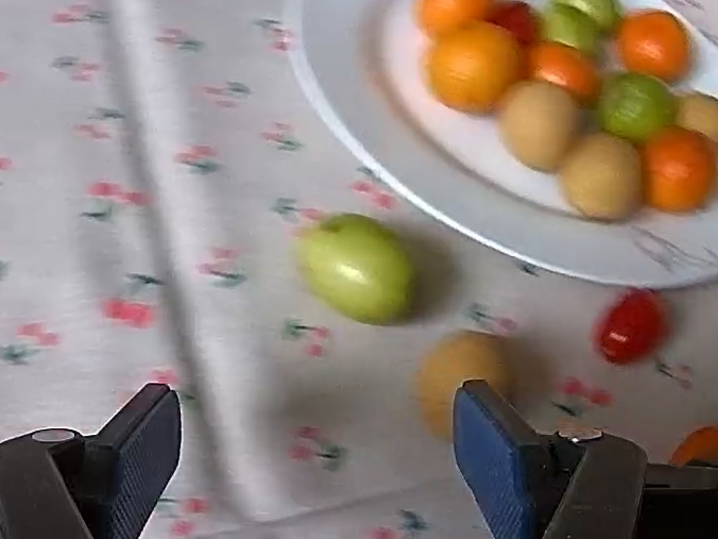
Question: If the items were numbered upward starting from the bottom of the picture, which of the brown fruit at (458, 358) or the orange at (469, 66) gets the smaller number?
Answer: The brown fruit.

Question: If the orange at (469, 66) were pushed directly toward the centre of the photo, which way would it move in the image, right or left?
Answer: Left.

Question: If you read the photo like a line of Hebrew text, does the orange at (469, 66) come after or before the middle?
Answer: Before.

